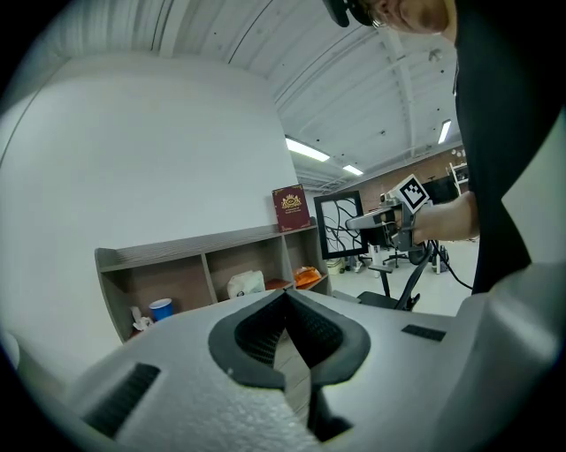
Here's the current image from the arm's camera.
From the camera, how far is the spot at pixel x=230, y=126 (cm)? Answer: 65.5
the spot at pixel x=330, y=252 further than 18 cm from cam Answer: Yes.
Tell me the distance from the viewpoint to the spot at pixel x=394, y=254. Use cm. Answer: 257.2
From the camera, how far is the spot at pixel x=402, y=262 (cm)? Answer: 228.7
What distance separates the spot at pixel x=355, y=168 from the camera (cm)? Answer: 346.8
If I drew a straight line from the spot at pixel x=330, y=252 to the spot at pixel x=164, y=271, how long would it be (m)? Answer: 0.544
